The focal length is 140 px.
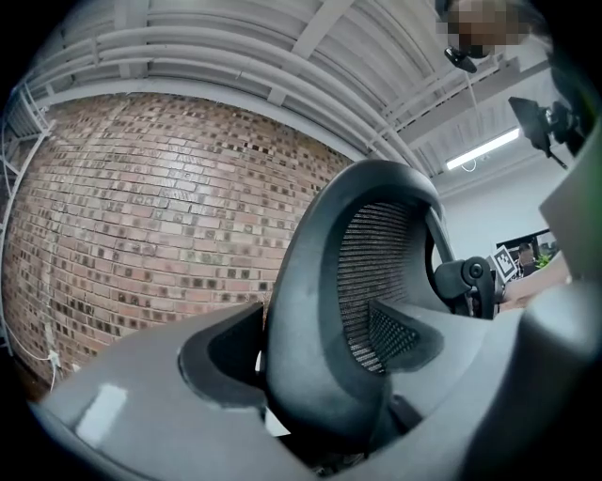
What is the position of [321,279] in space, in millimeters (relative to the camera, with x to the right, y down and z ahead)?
(9, 20, 66)

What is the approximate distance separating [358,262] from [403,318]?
48 mm

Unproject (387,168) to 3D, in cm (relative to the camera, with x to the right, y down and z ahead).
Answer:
(6.8, -5.6, 9.7)

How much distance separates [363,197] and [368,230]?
0.080 feet

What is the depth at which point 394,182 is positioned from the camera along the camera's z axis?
0.097 m

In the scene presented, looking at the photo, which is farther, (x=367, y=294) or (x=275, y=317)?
(x=367, y=294)

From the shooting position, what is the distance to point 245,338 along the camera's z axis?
0.183 feet

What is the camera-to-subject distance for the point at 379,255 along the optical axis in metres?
0.100

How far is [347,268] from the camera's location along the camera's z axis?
0.089 m

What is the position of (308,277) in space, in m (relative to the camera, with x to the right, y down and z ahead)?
(0.003, 0.018, 0.065)

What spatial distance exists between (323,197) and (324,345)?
0.077 metres

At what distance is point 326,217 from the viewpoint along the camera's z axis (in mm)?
75

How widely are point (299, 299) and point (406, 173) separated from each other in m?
0.132

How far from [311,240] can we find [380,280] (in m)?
0.069

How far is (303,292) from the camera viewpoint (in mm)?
62

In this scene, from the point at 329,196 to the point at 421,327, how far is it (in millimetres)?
76

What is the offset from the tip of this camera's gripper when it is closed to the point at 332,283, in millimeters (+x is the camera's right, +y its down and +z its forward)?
(7, -31, -42)

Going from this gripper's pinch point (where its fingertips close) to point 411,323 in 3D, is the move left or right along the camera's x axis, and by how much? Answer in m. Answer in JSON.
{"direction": "right", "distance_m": 0.036}

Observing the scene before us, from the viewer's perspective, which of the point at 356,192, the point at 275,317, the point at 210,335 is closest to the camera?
the point at 210,335

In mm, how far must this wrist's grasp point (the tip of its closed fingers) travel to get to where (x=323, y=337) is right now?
52

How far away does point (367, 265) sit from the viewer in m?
0.095

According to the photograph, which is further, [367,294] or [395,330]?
[367,294]

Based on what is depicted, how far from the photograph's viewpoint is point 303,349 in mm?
55

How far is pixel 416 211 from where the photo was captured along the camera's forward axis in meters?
0.109

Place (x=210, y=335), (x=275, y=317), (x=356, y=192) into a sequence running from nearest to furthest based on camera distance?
(x=210, y=335)
(x=275, y=317)
(x=356, y=192)

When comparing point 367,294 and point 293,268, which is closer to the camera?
point 293,268
